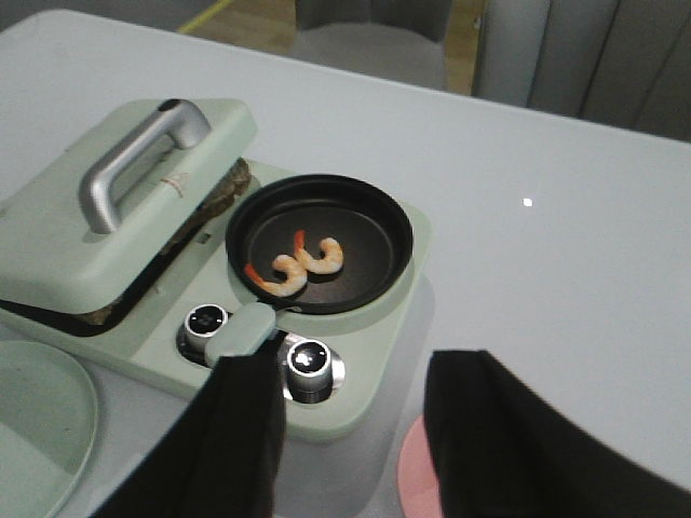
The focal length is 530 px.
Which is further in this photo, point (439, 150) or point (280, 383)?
point (439, 150)

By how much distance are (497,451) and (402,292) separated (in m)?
0.366

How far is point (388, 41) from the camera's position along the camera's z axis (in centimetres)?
159.4

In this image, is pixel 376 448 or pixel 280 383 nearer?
pixel 280 383

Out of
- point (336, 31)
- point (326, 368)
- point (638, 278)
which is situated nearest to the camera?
point (326, 368)

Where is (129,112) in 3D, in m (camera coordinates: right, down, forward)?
(-0.215, -0.135, 0.539)

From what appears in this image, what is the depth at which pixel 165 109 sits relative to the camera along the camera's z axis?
1.422 ft

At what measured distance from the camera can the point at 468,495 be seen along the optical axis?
3.00 inches

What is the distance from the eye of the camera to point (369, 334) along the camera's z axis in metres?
0.416

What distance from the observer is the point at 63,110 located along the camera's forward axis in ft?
2.449

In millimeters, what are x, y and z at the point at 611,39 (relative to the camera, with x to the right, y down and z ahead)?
(543, -418, 1082)

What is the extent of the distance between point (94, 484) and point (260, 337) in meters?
0.165

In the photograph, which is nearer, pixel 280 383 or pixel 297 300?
pixel 280 383

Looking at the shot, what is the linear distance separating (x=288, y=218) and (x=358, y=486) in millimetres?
244

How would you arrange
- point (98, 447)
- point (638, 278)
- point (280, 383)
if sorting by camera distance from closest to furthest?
point (280, 383), point (98, 447), point (638, 278)

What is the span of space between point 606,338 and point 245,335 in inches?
13.16

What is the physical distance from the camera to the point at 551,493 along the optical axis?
71 millimetres

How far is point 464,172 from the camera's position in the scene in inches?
26.23

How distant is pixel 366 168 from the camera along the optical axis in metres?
0.665

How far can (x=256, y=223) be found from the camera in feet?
1.643

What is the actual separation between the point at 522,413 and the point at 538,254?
0.514m

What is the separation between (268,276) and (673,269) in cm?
41.8

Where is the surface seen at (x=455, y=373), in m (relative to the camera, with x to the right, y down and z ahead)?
(0.022, 0.024, 0.102)
